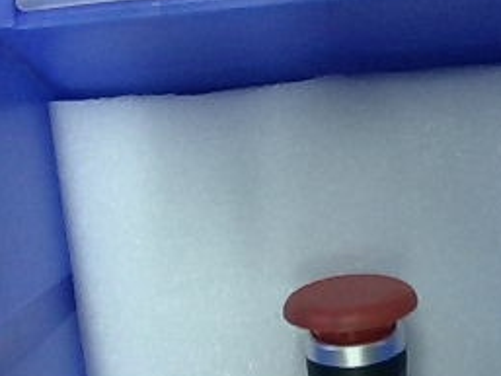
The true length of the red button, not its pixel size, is 0.037 metres.
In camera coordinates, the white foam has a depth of 0.275 metres.
